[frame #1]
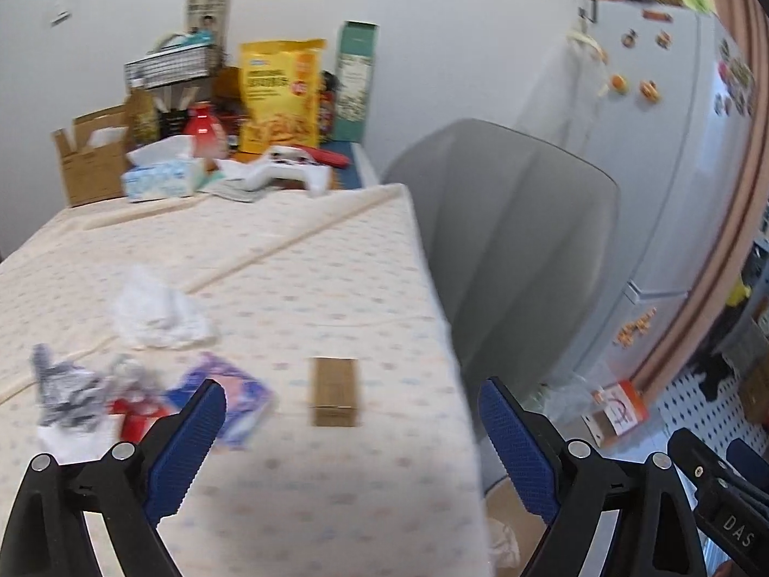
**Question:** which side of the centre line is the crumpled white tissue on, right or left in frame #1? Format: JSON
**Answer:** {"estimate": "left"}

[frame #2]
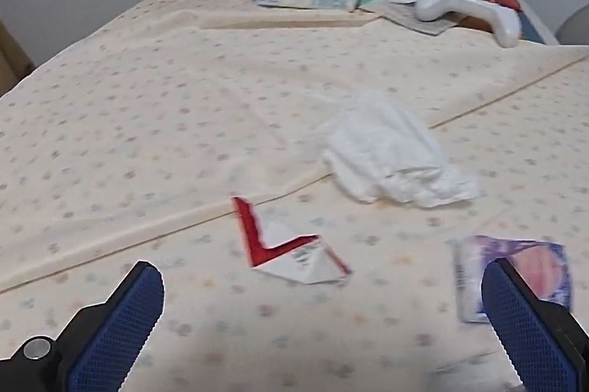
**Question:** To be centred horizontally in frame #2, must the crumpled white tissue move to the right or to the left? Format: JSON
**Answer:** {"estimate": "left"}

